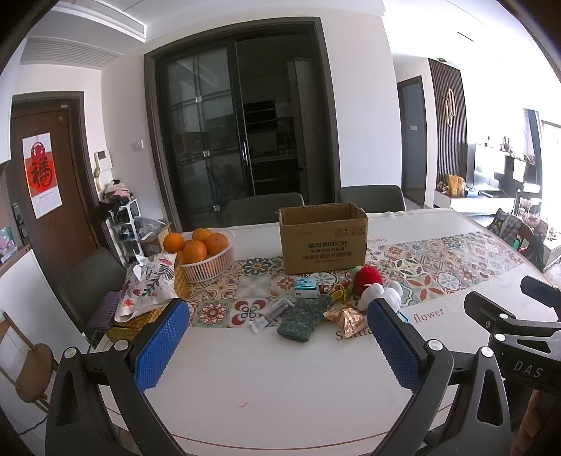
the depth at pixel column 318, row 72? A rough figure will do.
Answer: approx. 144 cm
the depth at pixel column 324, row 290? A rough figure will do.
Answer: approx. 51 cm
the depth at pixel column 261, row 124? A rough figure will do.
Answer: approx. 200 cm
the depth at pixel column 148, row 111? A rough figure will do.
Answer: approx. 140 cm
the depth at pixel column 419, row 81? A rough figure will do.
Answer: approx. 205 cm
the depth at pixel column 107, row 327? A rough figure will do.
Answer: approx. 31 cm
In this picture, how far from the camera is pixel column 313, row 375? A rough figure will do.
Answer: approx. 33 cm
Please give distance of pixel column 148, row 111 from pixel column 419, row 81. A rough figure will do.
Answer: approx. 357 cm
